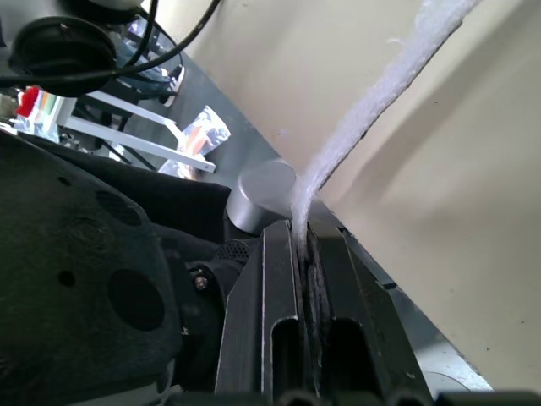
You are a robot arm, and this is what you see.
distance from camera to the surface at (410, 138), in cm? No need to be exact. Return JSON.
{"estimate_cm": 11}
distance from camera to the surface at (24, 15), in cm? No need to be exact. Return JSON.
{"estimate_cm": 21}
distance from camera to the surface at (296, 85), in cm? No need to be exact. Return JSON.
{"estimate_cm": 17}
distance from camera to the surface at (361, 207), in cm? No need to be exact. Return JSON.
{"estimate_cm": 13}
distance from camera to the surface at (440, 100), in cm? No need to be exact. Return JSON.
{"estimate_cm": 11}
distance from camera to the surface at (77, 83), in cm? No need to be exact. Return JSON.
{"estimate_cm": 24}
